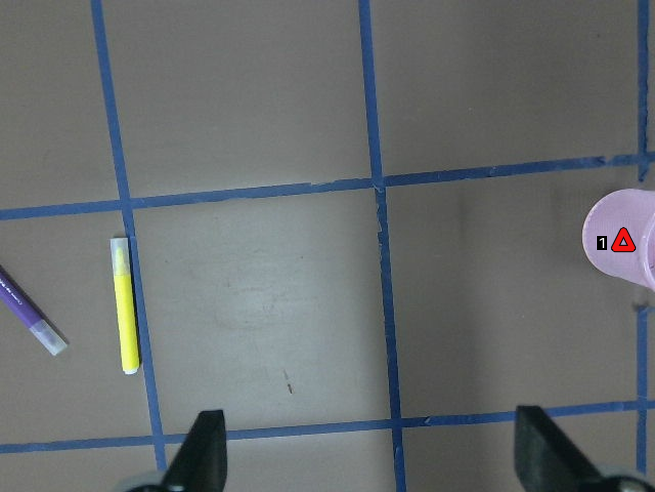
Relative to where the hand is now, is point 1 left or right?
Right.
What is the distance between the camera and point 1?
14.8 inches.
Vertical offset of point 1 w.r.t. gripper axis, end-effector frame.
Up by 1.6 inches.
